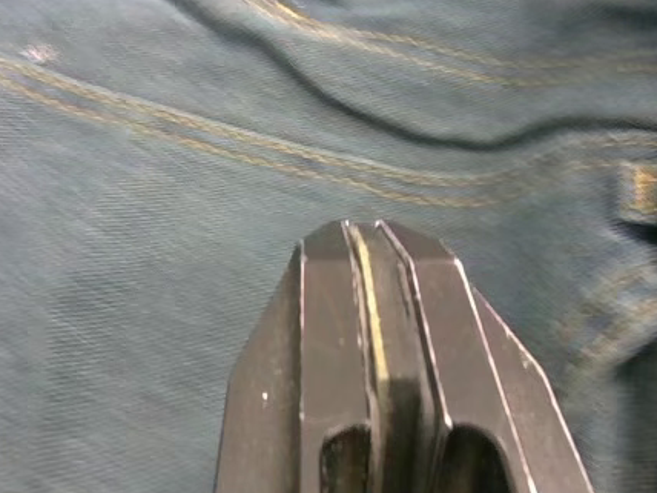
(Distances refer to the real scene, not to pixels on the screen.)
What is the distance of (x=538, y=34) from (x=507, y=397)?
17.9cm

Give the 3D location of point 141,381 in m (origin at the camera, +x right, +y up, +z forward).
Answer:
(-0.043, -0.031, 0.138)

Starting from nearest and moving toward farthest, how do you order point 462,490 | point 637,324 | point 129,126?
point 462,490
point 637,324
point 129,126

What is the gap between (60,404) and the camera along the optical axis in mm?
131

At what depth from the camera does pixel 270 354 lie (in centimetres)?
6.4

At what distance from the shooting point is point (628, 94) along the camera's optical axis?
0.586 feet

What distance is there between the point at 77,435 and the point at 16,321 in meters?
0.031

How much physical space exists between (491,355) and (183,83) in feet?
0.498

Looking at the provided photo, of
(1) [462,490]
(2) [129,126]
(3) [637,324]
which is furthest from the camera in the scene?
(2) [129,126]

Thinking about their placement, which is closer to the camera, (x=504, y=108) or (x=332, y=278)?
(x=332, y=278)

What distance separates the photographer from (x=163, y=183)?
0.545 feet

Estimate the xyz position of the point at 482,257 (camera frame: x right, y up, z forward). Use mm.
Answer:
(44, -3, 172)

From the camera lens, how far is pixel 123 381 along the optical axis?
0.448 ft

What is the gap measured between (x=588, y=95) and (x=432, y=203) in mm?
59

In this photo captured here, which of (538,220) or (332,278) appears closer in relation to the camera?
(332,278)

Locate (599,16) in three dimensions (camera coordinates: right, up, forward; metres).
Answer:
(0.091, 0.077, 0.200)

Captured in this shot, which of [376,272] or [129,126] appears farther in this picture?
[129,126]

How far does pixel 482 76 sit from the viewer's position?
20.3 cm

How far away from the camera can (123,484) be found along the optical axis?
12.7 cm

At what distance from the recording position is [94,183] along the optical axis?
0.161 metres

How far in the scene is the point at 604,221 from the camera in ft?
0.496

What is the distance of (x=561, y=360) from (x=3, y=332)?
0.419ft
